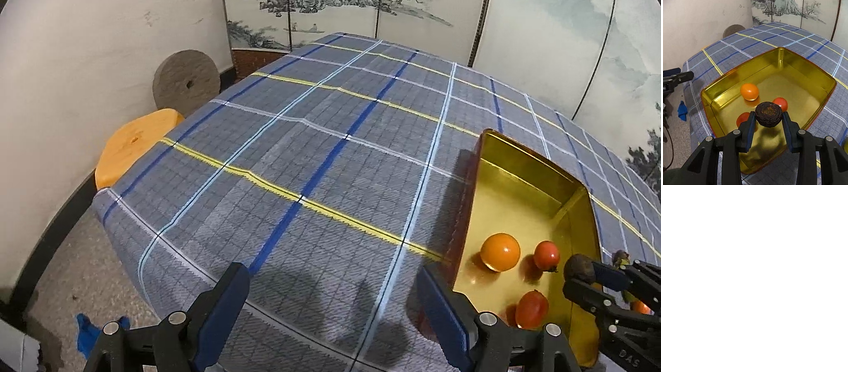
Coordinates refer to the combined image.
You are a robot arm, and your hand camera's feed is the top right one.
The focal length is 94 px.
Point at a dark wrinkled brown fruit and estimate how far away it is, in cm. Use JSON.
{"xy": [769, 114], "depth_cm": 10.4}
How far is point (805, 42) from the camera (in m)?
0.366
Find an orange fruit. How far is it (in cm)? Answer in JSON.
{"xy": [749, 91], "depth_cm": 17.5}
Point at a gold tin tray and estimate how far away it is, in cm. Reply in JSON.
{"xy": [801, 59], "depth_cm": 21.3}
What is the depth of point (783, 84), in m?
0.221
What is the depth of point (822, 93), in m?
0.201
